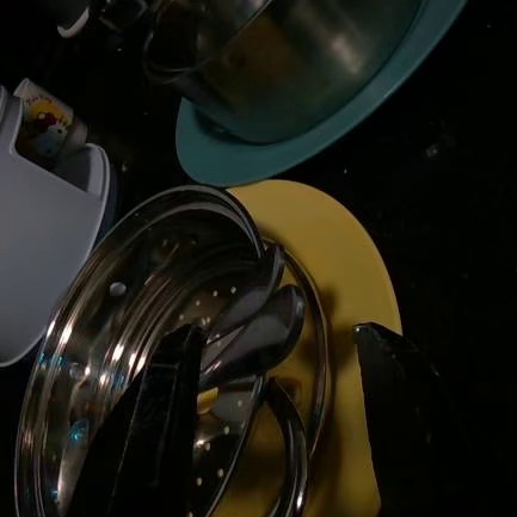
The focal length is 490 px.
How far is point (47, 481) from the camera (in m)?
0.24
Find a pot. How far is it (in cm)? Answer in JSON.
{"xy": [266, 66], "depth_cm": 23.0}
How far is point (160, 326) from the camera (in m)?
0.27
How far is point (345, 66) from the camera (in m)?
0.24
